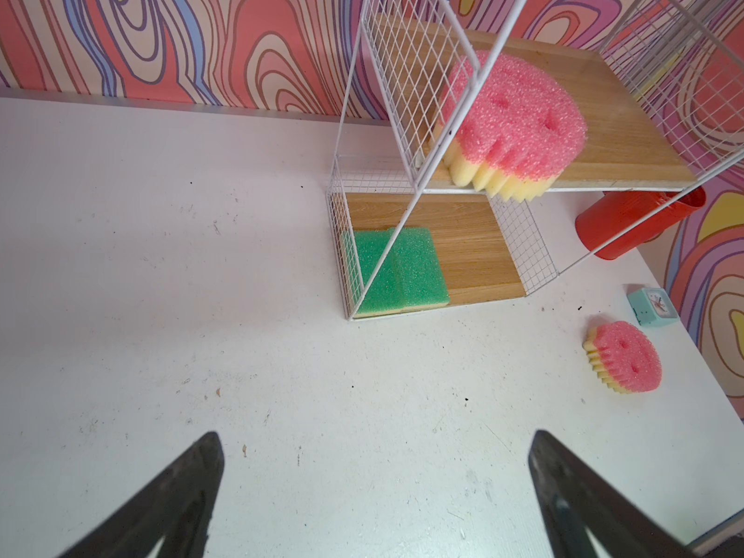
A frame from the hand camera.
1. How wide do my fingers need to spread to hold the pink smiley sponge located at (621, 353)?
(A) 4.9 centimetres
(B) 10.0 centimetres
B
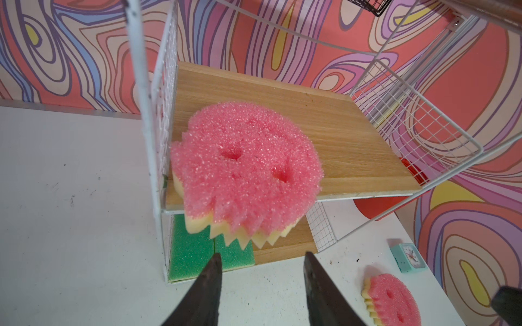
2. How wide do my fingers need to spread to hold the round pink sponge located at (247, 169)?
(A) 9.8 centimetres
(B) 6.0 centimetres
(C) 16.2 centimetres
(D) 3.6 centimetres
A
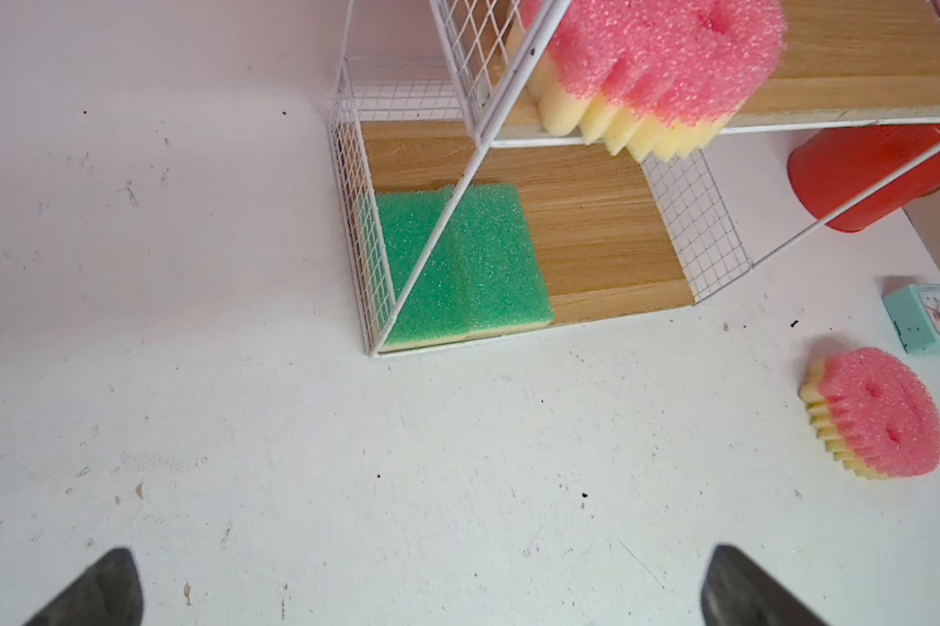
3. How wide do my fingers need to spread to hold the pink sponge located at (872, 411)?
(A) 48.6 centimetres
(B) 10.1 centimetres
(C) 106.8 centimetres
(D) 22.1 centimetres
B
